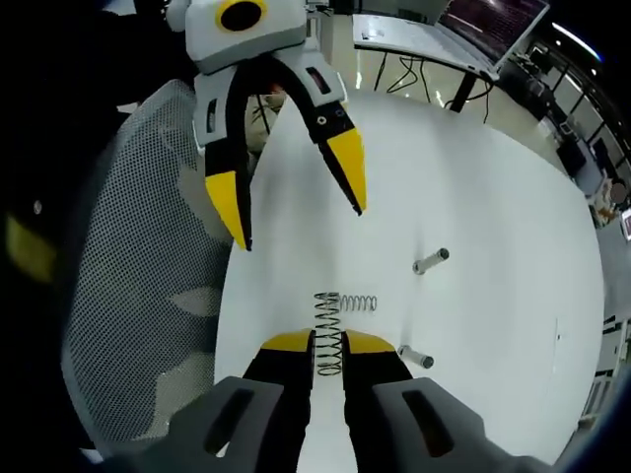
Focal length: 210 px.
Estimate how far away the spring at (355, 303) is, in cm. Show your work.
Real span ≈ 3.9 cm
Endpoints: (339, 303), (376, 303)
Apparent span = 376 - 339 = 37 px
Distance from the camera = focal length · real span / apparent span = 210 · 3.9 / 37 = 22.1 cm
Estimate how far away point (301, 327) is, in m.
0.203
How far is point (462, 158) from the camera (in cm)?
28.9
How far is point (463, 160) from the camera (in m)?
0.288
